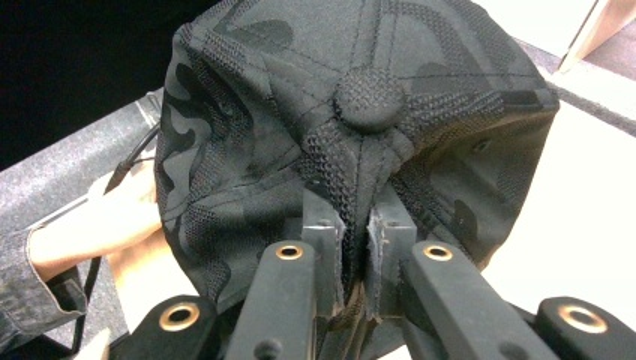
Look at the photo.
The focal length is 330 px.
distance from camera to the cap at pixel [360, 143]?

It's roughly 9 cm from the lens.

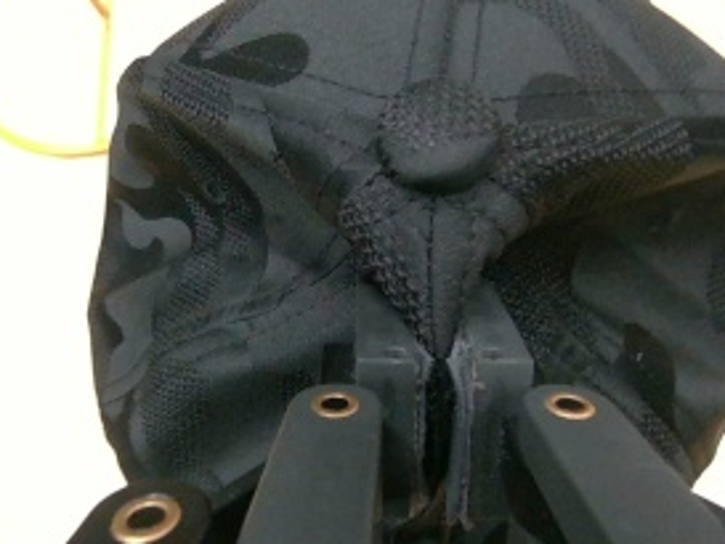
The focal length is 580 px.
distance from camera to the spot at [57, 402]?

It's roughly 23 cm from the lens.

